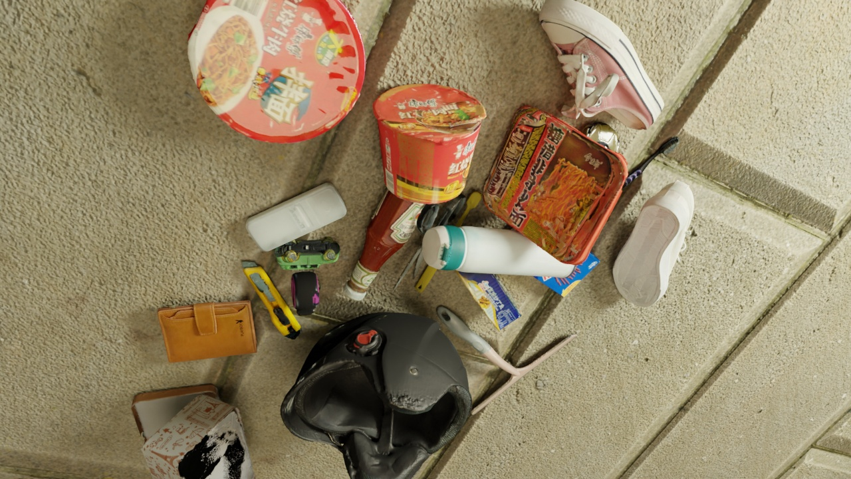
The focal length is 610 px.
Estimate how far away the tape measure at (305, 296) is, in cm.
89.3
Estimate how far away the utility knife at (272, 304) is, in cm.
91.5
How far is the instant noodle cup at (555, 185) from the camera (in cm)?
83.2
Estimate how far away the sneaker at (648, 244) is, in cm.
96.9
